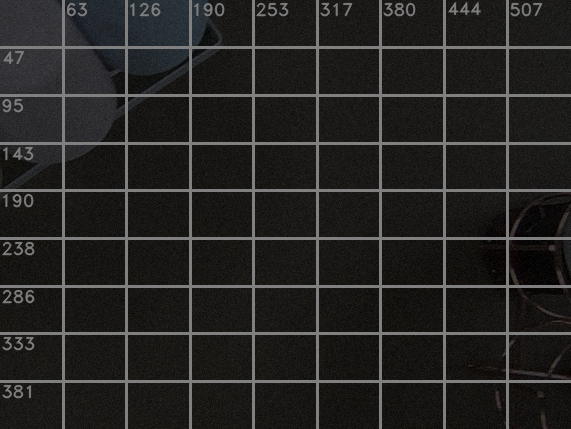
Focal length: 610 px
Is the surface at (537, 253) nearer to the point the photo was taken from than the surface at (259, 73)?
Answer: yes
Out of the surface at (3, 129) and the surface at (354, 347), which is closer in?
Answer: the surface at (3, 129)
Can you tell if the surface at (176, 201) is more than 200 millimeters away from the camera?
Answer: yes
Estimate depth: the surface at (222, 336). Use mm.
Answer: 438 millimeters
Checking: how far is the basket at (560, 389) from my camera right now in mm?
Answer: 445 millimeters
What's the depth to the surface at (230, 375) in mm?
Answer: 436 millimeters
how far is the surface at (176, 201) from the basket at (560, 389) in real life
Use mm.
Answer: 315 millimeters
